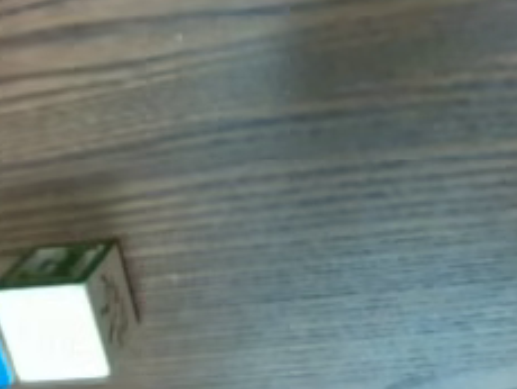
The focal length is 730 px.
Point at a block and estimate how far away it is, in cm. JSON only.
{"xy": [61, 300], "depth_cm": 20.0}
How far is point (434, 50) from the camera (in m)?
0.188
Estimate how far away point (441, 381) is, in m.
0.232
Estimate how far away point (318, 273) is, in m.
0.220
